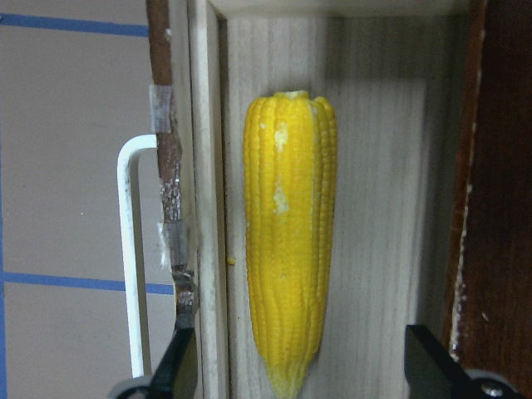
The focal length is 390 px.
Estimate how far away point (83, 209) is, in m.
0.367
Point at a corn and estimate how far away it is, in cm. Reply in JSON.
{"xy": [291, 128], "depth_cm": 18.9}
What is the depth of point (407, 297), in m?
0.253
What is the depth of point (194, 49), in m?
0.190
